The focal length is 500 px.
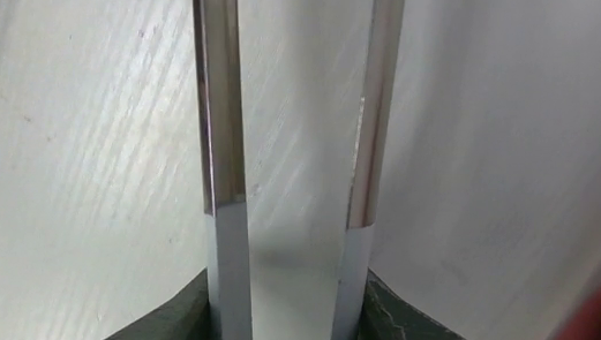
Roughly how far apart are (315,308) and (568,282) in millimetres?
74

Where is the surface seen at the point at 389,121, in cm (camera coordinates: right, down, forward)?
(2.4, -1.3, 13.9)

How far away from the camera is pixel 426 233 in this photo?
0.144 meters

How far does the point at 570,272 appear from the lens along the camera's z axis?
0.140m

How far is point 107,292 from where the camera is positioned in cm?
16.5

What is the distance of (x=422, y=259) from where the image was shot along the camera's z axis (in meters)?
0.146

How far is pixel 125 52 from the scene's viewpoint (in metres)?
0.146

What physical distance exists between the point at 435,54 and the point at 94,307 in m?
0.136

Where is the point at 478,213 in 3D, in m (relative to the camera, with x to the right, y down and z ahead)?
(0.050, 0.013, 0.140)

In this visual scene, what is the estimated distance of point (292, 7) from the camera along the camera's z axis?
0.137m

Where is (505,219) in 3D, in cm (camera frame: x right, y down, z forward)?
(5.7, 1.4, 13.9)

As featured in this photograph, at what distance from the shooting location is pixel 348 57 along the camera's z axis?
0.449ft

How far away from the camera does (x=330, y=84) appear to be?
0.457ft

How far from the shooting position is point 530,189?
0.449 ft

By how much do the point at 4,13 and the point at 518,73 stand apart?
14.6cm

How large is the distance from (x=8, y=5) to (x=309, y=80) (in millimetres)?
92

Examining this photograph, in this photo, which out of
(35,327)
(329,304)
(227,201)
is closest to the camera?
(227,201)

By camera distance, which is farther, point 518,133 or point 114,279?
point 114,279

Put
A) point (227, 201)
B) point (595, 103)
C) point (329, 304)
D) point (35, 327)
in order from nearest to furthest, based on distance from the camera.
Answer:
point (227, 201), point (595, 103), point (329, 304), point (35, 327)

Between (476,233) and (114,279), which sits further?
(114,279)

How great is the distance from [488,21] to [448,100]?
0.021 metres

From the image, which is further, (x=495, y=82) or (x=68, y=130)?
(x=68, y=130)
